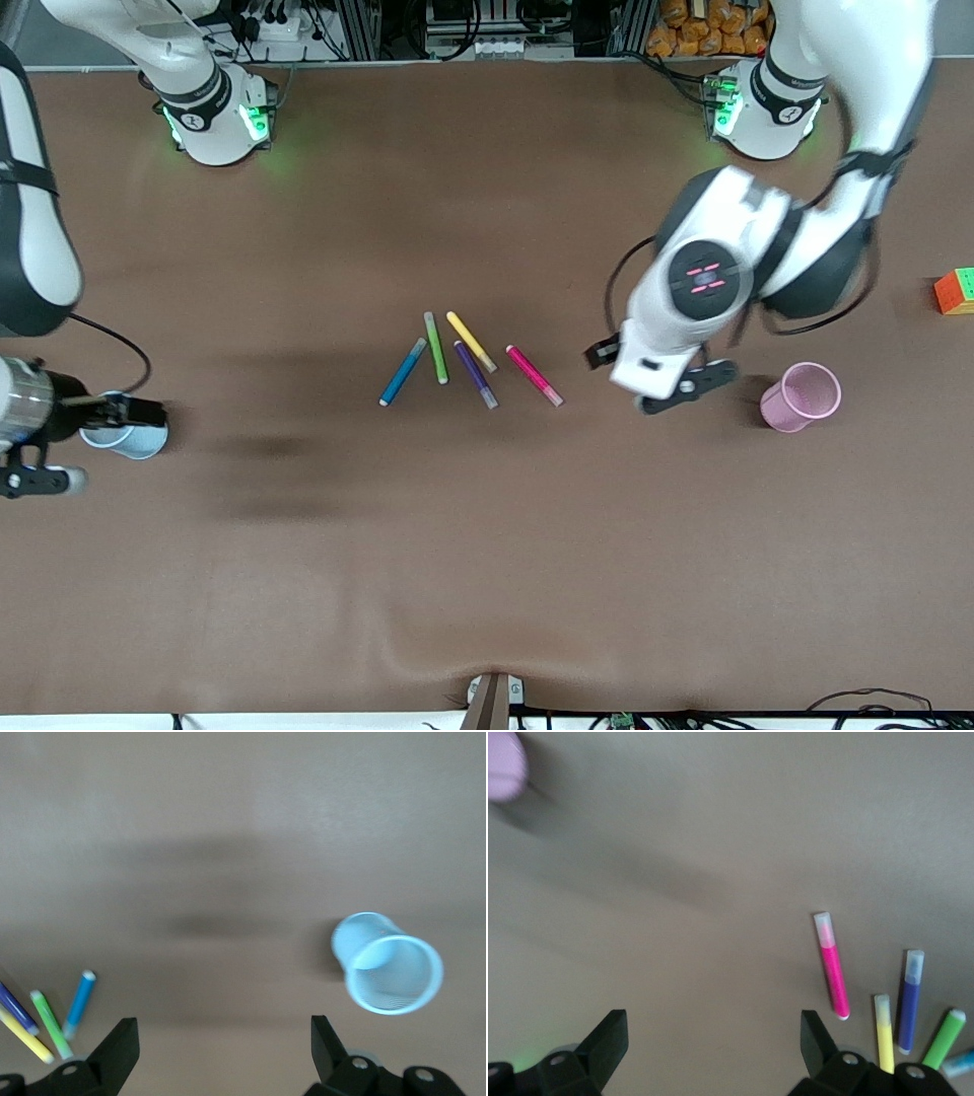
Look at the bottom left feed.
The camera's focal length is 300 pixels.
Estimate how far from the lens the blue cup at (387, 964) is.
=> 37.5 cm.
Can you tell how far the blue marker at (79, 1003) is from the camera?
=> 45.7 cm.
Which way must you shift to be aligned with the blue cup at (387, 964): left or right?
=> Right.
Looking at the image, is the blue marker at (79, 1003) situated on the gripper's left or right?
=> Left.
